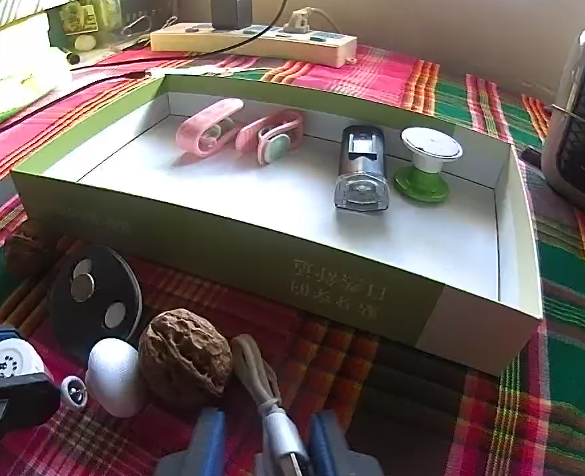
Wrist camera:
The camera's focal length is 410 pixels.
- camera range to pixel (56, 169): 7.9 inches.
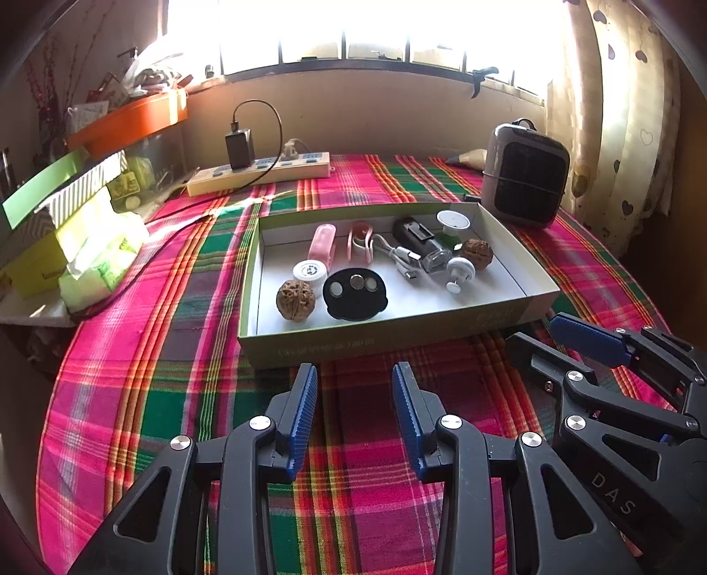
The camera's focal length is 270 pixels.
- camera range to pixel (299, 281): 7.7 inches.
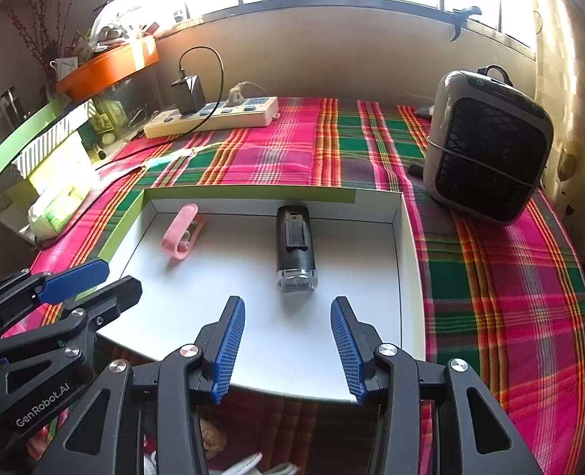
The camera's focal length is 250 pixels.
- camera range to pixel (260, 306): 6.5 inches.
